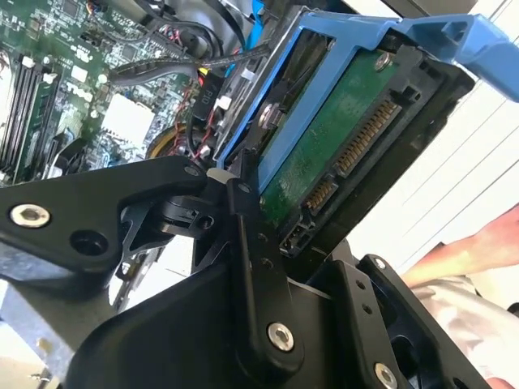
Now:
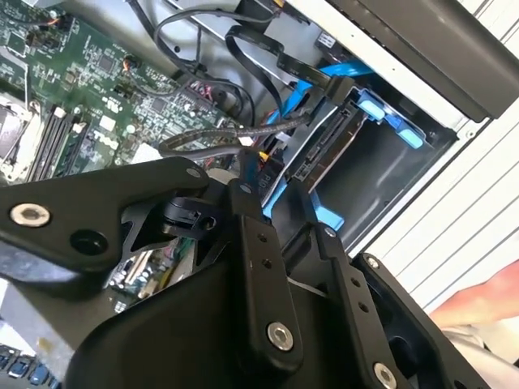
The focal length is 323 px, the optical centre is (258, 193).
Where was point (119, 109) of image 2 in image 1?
[89, 58]
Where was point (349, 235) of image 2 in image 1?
hidden
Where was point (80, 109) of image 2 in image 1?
[50, 59]
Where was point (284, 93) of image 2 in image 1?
[246, 28]
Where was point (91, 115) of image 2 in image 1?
[61, 65]
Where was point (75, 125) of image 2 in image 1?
[45, 75]
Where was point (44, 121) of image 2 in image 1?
[14, 72]
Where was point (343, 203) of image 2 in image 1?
hidden
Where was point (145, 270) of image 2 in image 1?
hidden
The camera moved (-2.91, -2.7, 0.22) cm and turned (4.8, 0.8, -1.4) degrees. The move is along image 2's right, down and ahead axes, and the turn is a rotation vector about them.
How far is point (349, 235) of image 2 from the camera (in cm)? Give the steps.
In image 1: hidden, so can't triangulate
Depth by eye ~ 23.5 cm
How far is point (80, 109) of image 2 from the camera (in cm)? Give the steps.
In image 1: (50, 59)
Lens distortion: small
Corrected for the turn = (50, 59) rotated by (-4.8, -0.8, 1.4) degrees = (53, 84)
Parallax in x = 53 - 80 = -27 px
Pixels from centre = 53 - 258 = -205 px
Depth = (focal length * move right - pixels from centre * move ahead) / parallax = (323 * (-2.91) - (-205) * 0.22) / (-27) = (-939.93 - (-45.1)) / (-27) = -894.83 / (-27) = 33.1 cm
